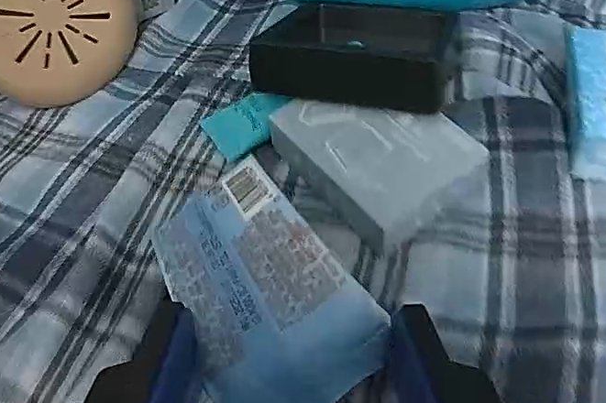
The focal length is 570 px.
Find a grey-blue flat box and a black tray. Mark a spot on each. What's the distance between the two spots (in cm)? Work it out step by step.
Grey-blue flat box: at (380, 161), depth ≈ 17.9 cm
Black tray: at (352, 59), depth ≈ 18.7 cm
Gap across the image ≈ 3.5 cm
Depth gap = 18.7 - 17.9 = 0.8 cm
Distance = √(gap across the image² + depth gap²) = √(3.5² + 0.8²) = 3.6 cm
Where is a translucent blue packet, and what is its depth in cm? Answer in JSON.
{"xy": [265, 303], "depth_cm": 12.9}
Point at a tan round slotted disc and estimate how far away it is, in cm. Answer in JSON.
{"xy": [51, 35], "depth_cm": 23.8}
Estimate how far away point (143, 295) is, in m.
0.168
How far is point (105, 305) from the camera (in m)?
0.167
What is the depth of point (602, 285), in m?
0.150
